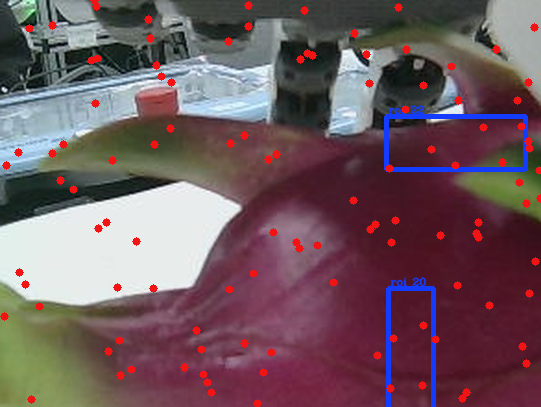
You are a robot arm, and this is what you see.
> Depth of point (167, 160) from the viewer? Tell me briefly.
Somewhere near 163mm.
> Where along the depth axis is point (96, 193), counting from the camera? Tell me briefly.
536mm, roughly.
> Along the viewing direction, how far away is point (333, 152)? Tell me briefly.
I'd say 149mm.
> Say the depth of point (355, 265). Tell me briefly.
Looks like 134mm.
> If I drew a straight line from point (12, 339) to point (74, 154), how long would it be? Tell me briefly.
41mm or so.
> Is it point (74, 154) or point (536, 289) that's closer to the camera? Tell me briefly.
Point (536, 289).
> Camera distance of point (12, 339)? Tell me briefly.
Close to 133mm.
